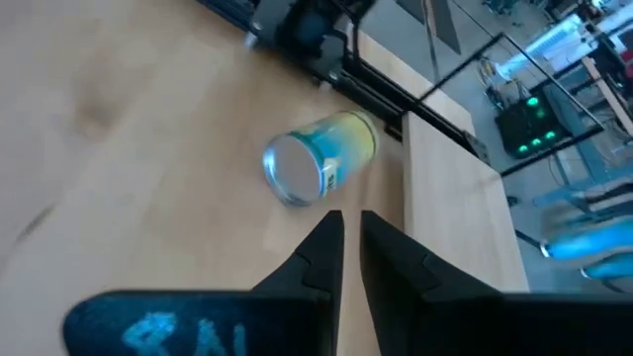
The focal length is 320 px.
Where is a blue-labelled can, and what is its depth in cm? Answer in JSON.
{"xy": [315, 154], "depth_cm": 26.2}
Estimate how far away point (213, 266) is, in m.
0.239
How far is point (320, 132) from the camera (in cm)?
27.9
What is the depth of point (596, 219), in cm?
308.0
